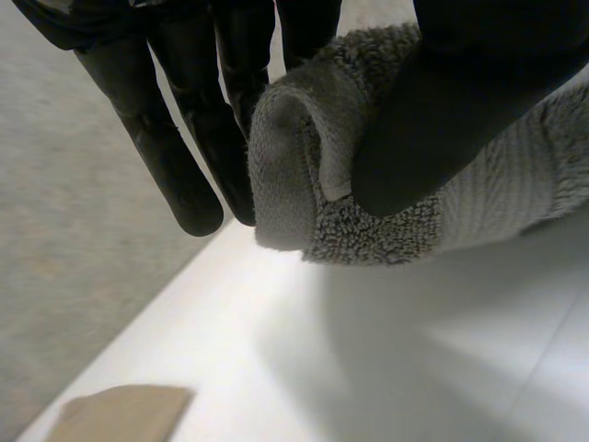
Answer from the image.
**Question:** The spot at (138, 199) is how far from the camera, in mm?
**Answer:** 579 millimetres

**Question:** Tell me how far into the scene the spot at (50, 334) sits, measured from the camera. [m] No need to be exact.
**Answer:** 0.54 metres

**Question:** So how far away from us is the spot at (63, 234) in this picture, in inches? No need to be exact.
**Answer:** 21 inches

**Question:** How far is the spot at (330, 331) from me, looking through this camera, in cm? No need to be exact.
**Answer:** 26 centimetres

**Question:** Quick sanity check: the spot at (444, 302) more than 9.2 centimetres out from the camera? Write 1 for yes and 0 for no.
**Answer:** 1

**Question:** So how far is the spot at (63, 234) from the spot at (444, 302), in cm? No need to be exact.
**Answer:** 54 centimetres

